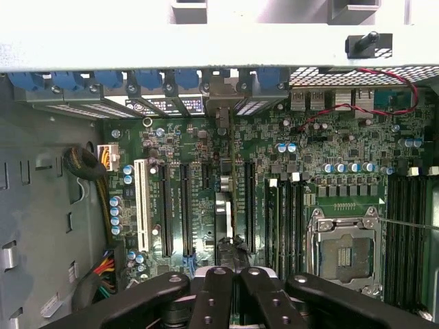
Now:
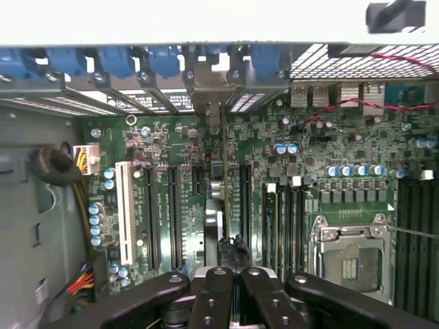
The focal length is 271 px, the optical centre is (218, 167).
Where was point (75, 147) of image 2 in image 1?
[99, 146]
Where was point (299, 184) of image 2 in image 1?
[298, 179]
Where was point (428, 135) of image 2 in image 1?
[415, 135]
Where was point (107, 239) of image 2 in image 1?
[125, 229]
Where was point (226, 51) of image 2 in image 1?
[236, 67]
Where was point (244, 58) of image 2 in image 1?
[251, 72]
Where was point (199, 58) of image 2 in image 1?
[214, 72]
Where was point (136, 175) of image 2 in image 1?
[152, 171]
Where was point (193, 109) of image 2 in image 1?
[202, 112]
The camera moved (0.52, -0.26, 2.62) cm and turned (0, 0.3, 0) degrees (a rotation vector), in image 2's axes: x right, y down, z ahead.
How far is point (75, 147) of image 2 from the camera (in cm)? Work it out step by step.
Match in image 1: (99, 146)
Lens distortion: small
Corrected for the turn = (99, 146) rotated by (0, -0.3, 0) degrees = (97, 146)
Parallax in x = 97 - 75 = 22 px
Pixels from centre = 97 - 218 = -121 px
Depth = (focal length * move right - pixels from centre * move ahead) / parallax = (271 * 0.52 - (-121) * 2.62) / 22 = (140.92 - (-317.02)) / 22 = 457.94 / 22 = 20.8 cm
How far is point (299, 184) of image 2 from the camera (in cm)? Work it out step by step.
Match in image 1: (298, 179)
Lens distortion: small
Corrected for the turn = (298, 179) rotated by (0, -0.3, 0) degrees = (296, 179)
Parallax in y = 179 - 184 = -5 px, too small to triangulate
Estimated depth: about 22.0 cm
